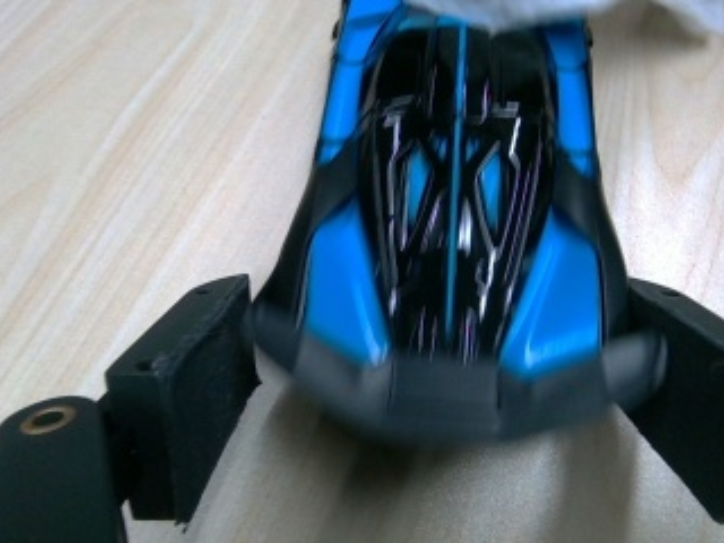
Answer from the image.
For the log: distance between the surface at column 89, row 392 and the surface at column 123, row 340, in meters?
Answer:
Roughly 0.014 m.
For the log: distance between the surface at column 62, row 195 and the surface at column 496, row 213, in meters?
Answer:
Roughly 0.127 m.
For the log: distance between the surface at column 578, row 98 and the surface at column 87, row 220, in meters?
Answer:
Roughly 0.129 m.
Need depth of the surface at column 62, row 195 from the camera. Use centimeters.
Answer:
Roughly 14.5 cm.
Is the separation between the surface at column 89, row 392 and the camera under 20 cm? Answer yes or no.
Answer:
Yes.
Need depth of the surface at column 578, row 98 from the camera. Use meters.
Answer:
Roughly 0.094 m.
